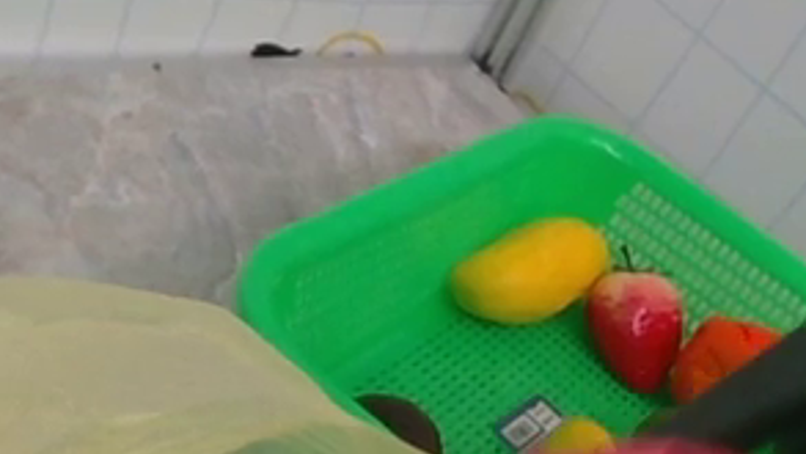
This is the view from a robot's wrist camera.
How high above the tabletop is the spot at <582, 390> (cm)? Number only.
0.0
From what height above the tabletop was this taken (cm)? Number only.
37.4
